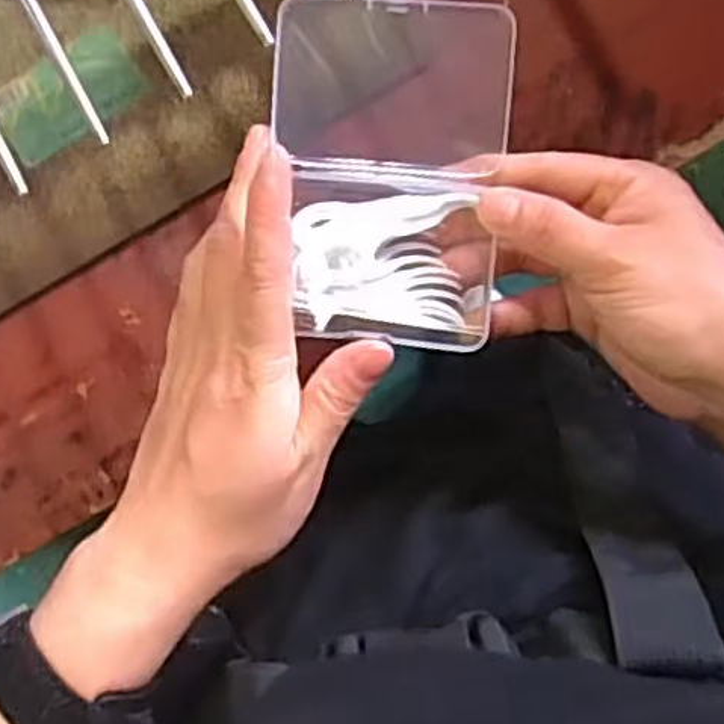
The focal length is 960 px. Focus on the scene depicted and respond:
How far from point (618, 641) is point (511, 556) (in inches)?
2.23

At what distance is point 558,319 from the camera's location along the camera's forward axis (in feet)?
1.20

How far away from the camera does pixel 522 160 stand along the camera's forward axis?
13.41 inches

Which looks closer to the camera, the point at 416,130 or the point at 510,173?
the point at 510,173

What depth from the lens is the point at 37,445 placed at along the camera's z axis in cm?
45.8

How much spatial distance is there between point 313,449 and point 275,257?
0.07 metres

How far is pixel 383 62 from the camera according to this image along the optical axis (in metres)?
0.45

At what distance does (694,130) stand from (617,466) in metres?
0.17

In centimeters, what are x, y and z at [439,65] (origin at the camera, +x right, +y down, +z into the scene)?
(3.7, -14.1, 44.6)

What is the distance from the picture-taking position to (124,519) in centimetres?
33.8

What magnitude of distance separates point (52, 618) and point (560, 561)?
0.568ft

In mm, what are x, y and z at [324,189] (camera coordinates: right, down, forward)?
(-14, -64, 350)

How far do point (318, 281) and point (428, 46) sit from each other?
0.17 meters

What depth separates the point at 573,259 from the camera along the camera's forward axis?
31.7 cm

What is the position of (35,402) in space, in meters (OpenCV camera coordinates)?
(-0.154, 0.019, 0.457)

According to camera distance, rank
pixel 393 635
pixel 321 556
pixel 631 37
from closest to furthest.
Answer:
1. pixel 393 635
2. pixel 321 556
3. pixel 631 37

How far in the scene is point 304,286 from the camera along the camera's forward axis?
339 millimetres

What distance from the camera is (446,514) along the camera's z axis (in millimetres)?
362

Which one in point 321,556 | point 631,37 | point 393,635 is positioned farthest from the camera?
point 631,37

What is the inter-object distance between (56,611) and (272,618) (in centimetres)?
8.0

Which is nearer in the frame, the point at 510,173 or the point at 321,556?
the point at 510,173

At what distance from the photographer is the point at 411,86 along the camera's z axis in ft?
1.48

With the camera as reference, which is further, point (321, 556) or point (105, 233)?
point (105, 233)
